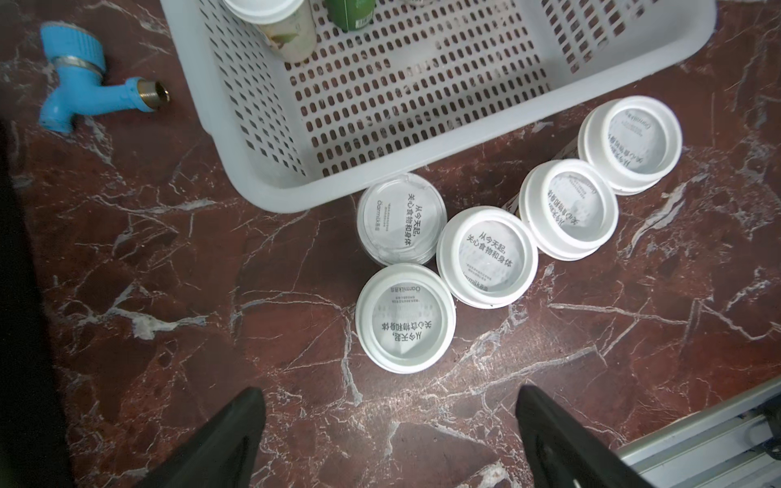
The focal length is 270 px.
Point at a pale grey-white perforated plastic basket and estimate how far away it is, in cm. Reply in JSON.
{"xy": [451, 72], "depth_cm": 28.3}
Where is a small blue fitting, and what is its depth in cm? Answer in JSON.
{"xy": [71, 46], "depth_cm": 24.0}
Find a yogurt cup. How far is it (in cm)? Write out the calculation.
Position in the image: (405, 309)
Edge pixels: (355, 318), (455, 318)
Span in pixels = 455 − 355 = 100 px
Actual span ≈ 6.9 cm
Depth = focal length × actual span ÷ span in pixels = 270 × 6.9 ÷ 100 = 18.6 cm
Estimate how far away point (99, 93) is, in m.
0.248
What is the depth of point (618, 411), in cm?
26.5
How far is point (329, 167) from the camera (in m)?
0.268
